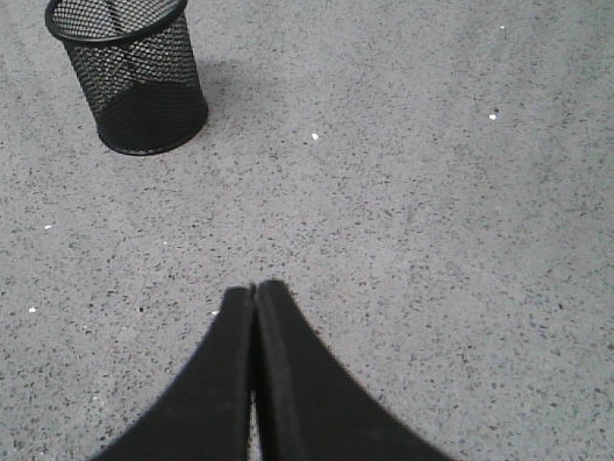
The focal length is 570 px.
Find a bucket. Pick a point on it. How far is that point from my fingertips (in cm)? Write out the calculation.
Where the fingertips would meet: at (261, 326), depth ~ 11.7 cm
Bucket: at (128, 58), depth ~ 33.5 cm
Ahead = object depth - fingertip depth = 33.5 - 11.7 = 21.8 cm
Right of the fingertips ~ -7.7 cm
Down from the fingertips ~ -9.8 cm
Distance = sqrt(ahead**2 + right**2 + down**2) = sqrt(21.8**2 + (-7.7)**2 + (-9.8)**2) = 25.1 cm
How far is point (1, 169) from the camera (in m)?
0.40
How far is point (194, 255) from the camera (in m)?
0.33
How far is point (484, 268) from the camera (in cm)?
30.7
